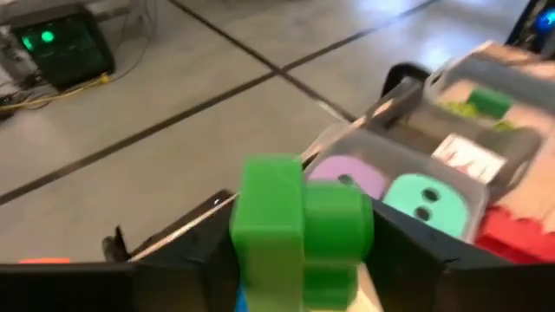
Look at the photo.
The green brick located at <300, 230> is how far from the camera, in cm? That's 7.4 centimetres.
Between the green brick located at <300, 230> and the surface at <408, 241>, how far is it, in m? Close to 0.029 metres.
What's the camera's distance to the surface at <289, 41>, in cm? Approximately 260.4 centimetres.
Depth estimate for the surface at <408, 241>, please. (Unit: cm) Roughly 7.4 centimetres.
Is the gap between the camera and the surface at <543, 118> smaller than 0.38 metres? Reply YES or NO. NO.
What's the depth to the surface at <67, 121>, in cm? Approximately 200.5 centimetres.
